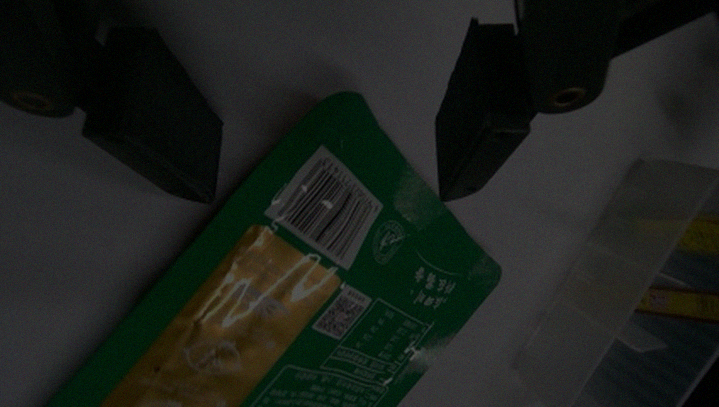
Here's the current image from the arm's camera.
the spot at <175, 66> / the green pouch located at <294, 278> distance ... 7.7 cm.
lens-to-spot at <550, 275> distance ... 28.5 cm.
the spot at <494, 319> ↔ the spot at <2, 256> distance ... 26.2 cm.
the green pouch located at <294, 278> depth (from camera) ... 12.9 cm.
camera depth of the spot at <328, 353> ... 15.4 cm.
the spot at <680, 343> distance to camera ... 34.0 cm.
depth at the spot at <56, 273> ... 9.9 cm.
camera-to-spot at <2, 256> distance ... 9.2 cm.
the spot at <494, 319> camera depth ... 26.3 cm.
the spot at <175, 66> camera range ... 7.7 cm.
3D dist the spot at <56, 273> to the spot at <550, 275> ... 29.8 cm.
